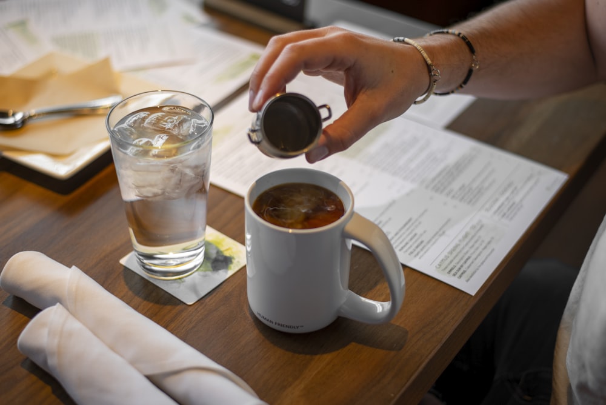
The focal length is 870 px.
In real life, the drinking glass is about 0.150m long.
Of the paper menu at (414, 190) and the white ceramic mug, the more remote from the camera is the paper menu.
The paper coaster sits 0.738m from the camera.
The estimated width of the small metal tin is 0.047m.
